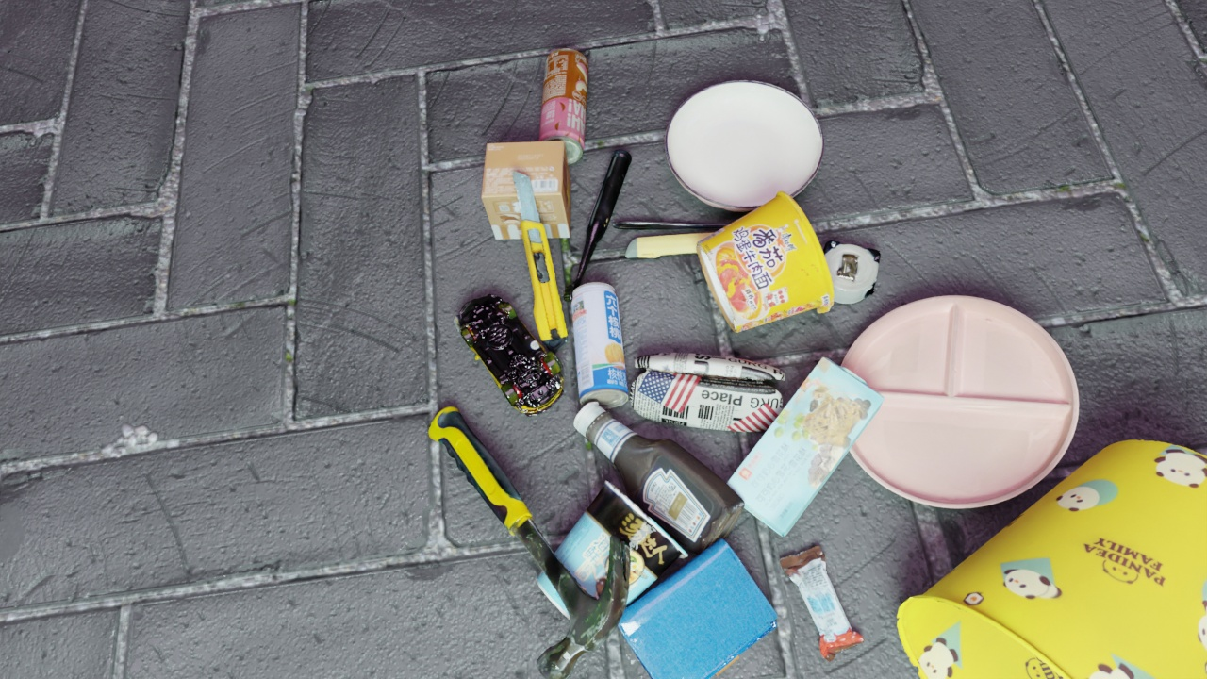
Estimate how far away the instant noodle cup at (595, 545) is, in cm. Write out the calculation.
Edges: (649, 515), (562, 614)
Actual span across the line of sight ~ 12.8 cm
Apparent span = sqrt((649 - 562)**2 + (614 - 515)**2) = 132 px
Focal length ~ 870 px
Distance from the camera = focal length * actual span / apparent span = 870 * 12.8 / 132 = 84.4 cm
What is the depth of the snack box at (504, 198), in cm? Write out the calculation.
Edges: (519, 142), (519, 239)
Actual span across the line of sight ~ 11.5 cm
Apparent span = 239 - 142 = 97 px
Distance from the camera = focal length * actual span / apparent span = 870 * 11.5 / 97 = 103.1 cm
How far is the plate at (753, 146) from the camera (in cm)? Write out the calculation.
Edges: (665, 144), (823, 144)
Actual span across the line of sight ~ 19.4 cm
Apparent span = 823 - 665 = 158 px
Distance from the camera = focal length * actual span / apparent span = 870 * 19.4 / 158 = 106.8 cm
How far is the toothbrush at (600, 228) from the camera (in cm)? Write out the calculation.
Edges: (620, 148), (570, 293)
Actual span across the line of sight ~ 18.5 cm
Apparent span = sqrt((620 - 570)**2 + (293 - 148)**2) = 153 px
Distance from the camera = focal length * actual span / apparent span = 870 * 18.5 / 153 = 105.2 cm
